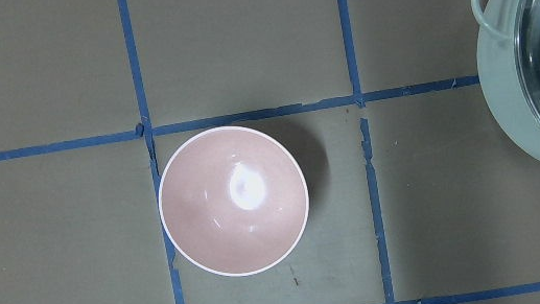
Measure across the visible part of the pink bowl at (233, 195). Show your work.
Real span ≈ 14.8 cm
Opposite edges: (233, 126), (233, 275)
Apparent span = 275 - 126 = 149 px
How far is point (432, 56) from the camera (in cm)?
52.1
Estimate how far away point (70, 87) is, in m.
0.543
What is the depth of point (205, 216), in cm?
52.6
